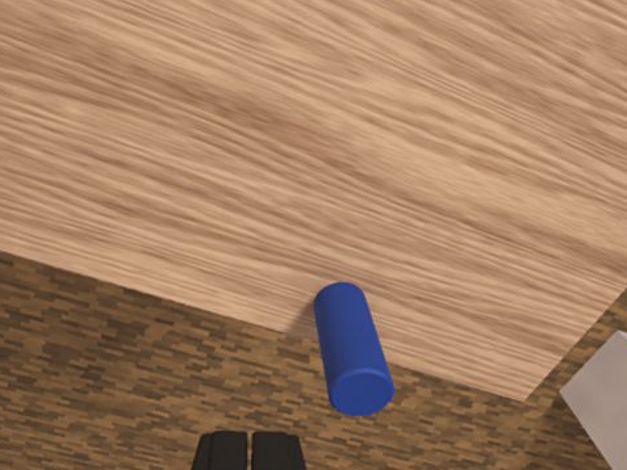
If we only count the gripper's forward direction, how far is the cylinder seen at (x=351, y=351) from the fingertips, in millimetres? 41 mm.
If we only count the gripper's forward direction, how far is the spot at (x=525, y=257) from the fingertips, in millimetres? 85 mm.
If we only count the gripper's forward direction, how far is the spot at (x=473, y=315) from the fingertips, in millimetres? 85 mm.
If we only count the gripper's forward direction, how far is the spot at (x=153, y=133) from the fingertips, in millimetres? 82 mm.
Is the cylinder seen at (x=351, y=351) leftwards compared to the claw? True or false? False.
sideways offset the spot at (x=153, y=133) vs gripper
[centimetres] Left: 3.2 cm.
